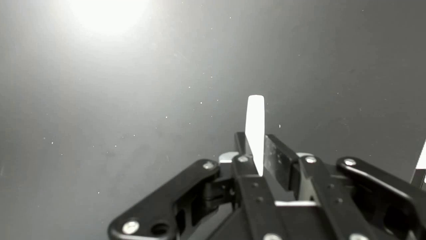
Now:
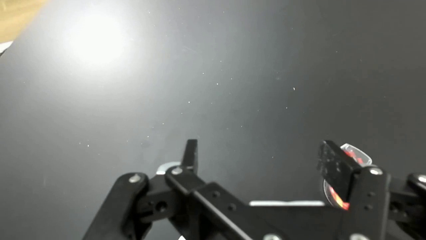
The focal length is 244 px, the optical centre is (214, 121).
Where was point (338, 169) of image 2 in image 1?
on the gripper
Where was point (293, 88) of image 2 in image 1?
[279, 126]
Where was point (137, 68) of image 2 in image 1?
[121, 66]
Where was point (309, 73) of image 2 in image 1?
[301, 112]
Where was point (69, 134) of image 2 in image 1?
[34, 126]
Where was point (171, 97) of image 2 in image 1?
[149, 107]
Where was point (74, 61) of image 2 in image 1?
[54, 43]
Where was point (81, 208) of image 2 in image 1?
[33, 208]
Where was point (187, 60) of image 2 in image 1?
[176, 68]
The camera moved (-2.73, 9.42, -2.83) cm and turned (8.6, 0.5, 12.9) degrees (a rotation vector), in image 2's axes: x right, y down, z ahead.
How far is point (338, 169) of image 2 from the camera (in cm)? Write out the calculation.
Match in image 1: it moves with the camera, so can't triangulate
Estimated depth ≈ 13.9 cm
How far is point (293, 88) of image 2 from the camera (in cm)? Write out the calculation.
Match in image 1: (279, 126)
Lens distortion: small
Corrected for the turn = (279, 126) rotated by (-8.6, -0.5, -12.9) degrees = (281, 148)
Shift in y = 148 - 88 = 60 px
Pixels from centre = 148 - 121 = 27 px
Depth = (focal length · move down - pixels from centre · move ahead) / shift = (244 · 9.42 - 27 · (-2.83)) / 60 = (2298.48 - (-76.41)) / 60 = 2374.89 / 60 = 39.6 cm
